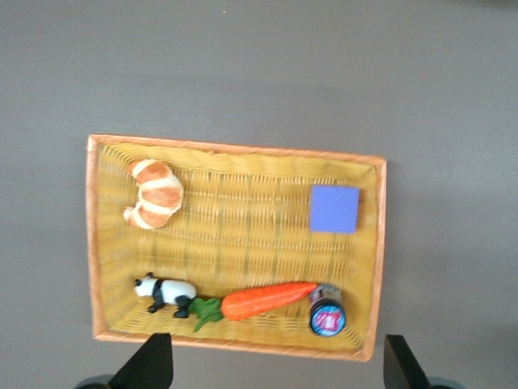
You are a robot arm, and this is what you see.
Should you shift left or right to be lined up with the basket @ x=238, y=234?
Left.

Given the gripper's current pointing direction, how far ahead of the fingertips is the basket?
0.387 m.

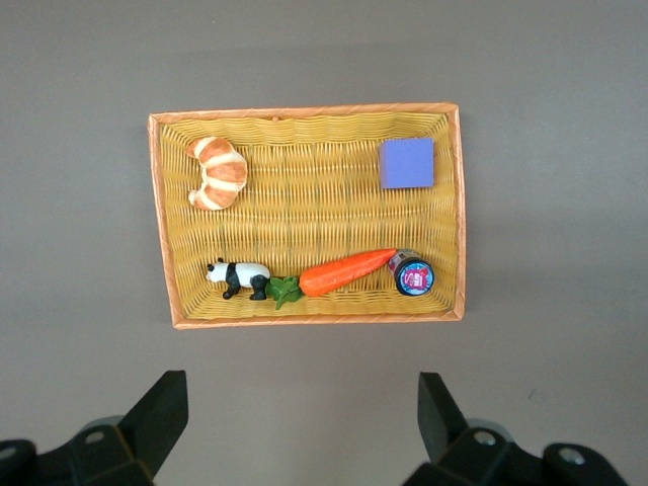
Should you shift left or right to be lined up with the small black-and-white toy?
Left.

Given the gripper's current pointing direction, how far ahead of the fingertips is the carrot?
0.388 m.

